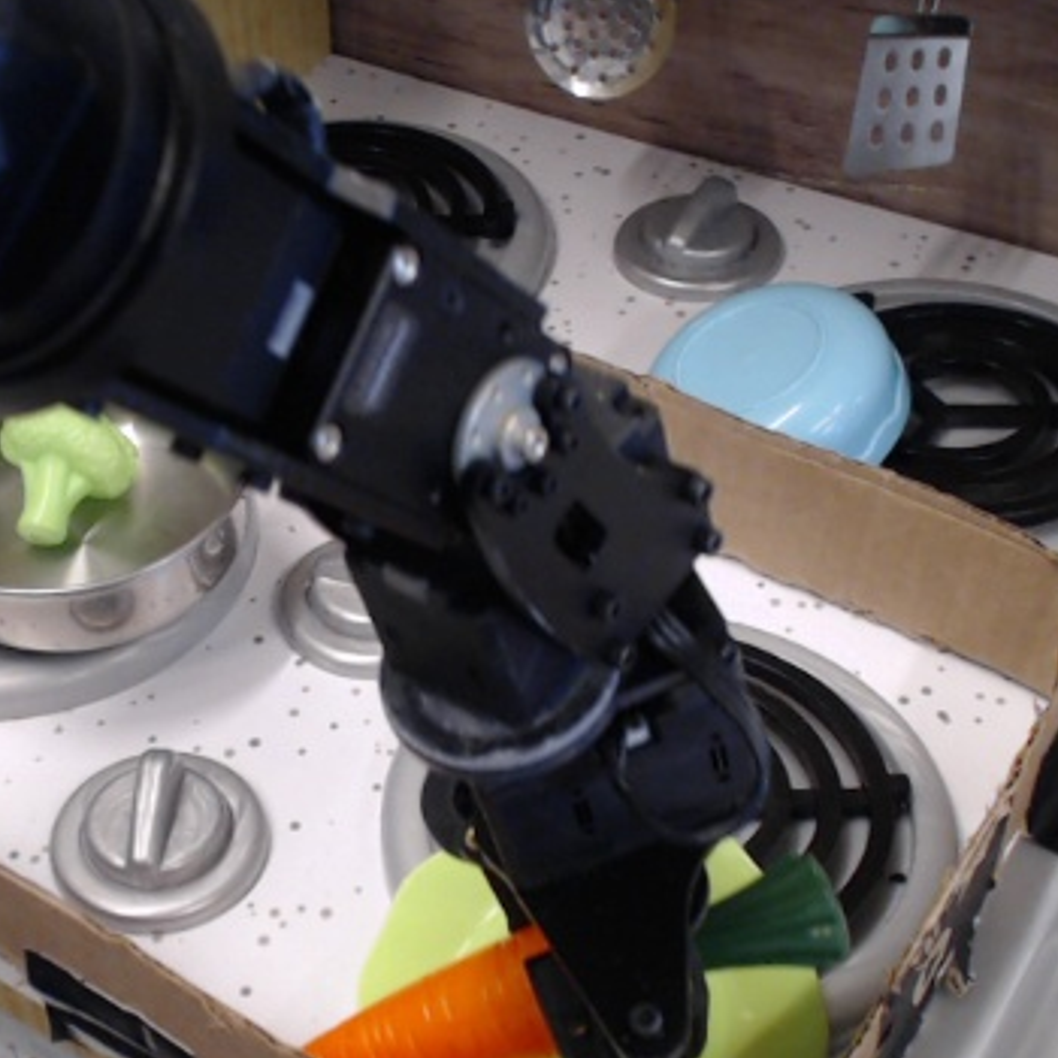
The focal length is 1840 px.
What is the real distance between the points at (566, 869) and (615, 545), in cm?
7.7
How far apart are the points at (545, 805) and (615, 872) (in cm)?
2.6
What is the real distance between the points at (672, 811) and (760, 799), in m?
0.017
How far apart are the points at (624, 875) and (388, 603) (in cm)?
7.4
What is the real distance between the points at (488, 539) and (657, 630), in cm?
6.4
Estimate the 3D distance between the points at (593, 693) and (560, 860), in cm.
4.0
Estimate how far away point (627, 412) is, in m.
0.271
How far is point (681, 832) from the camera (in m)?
0.316
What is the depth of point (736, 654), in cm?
28.7
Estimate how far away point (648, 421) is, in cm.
26.9
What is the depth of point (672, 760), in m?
0.299
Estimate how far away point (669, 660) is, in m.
0.286
